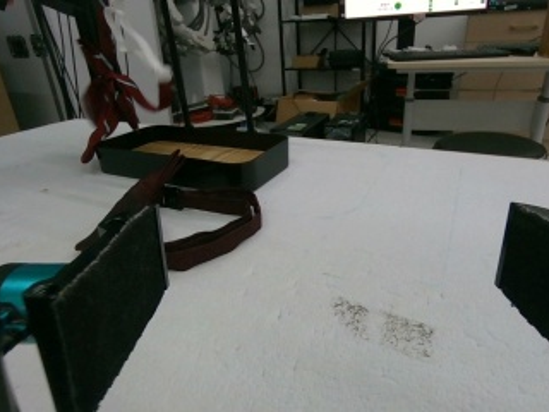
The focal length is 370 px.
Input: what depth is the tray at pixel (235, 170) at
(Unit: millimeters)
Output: 325 mm
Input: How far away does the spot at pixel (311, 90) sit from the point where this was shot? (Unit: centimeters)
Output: 325.2 cm
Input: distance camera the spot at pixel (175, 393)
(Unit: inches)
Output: 6.1 in
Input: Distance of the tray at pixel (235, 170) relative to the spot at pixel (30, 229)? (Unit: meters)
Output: 0.168 m
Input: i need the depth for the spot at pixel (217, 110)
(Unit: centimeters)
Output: 292.6 cm
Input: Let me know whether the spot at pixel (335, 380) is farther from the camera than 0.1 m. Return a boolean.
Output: True
